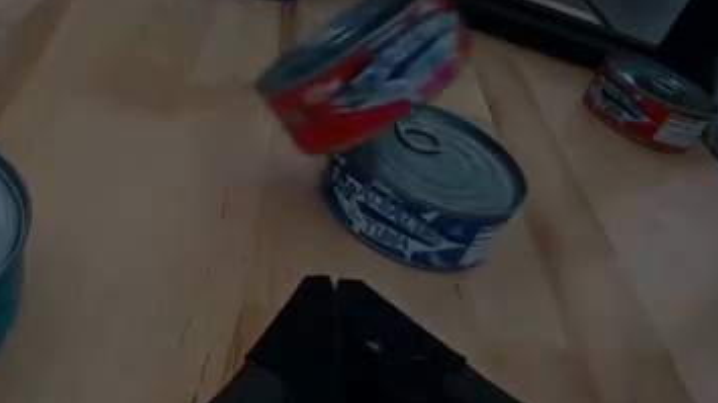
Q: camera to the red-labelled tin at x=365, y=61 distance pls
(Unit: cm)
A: Roughly 23.4cm.
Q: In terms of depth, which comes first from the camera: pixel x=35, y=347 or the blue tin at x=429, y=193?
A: Pixel x=35, y=347.
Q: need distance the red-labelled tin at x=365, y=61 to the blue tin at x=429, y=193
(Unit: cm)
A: Roughly 6.0cm.
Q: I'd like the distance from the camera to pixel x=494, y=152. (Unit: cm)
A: Roughly 31.2cm.
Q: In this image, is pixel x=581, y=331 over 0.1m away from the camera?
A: Yep.
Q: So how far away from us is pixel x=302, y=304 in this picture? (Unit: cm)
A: Roughly 9.3cm.
